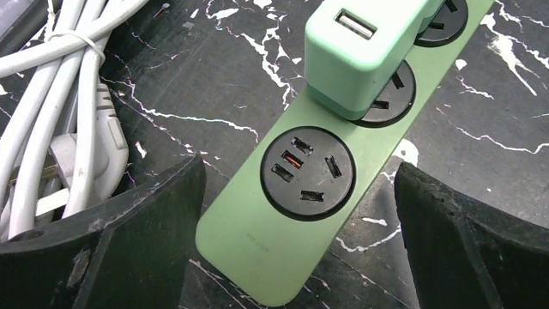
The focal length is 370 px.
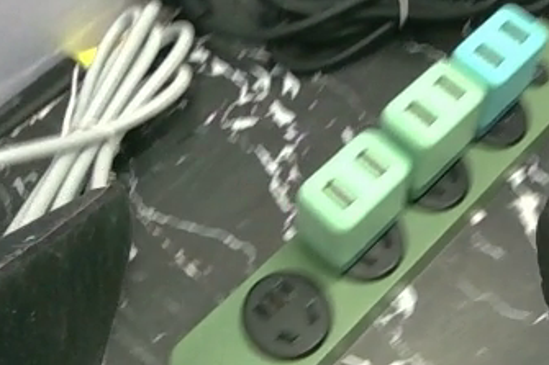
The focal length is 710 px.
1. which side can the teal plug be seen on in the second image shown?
Right
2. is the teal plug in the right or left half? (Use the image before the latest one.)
Right
